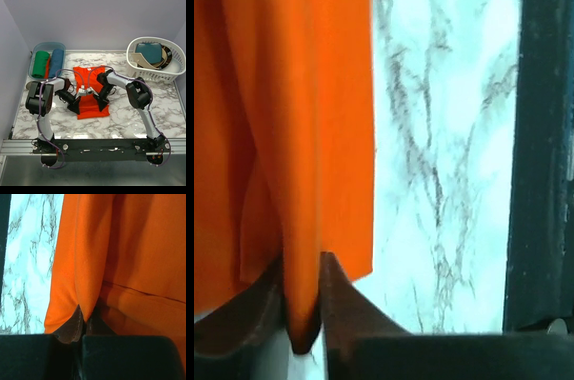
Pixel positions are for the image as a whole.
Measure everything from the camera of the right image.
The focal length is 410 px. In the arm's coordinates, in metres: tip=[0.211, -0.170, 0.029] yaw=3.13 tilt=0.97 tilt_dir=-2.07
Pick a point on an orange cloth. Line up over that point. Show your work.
Orange cloth: at (301, 216)
Spot straight below the gripper: (294, 258)
Offset right in the picture ≈ -0.017 m
Offset up in the picture ≈ 0.019 m
Picture right, in the arm's axes = (cos(yaw), sin(yaw)) = (cos(3.13), sin(3.13)) = (-1.000, 0.012)
Picture up, in the arm's axes = (-sin(yaw), cos(yaw)) = (-0.012, -1.000)
Move = offset right * picture right + offset up * picture up = -0.017 * (-1.000, 0.012) + 0.019 * (-0.012, -1.000) = (0.017, -0.019) m
New position = tip + move = (0.211, -0.170) + (0.017, -0.019) = (0.228, -0.189) m
Distance to move = sqrt(0.017^2 + (-0.019)^2) = 0.025 m
Lined up already (within 0.02 m)? 0.025 >= 0.02, so no
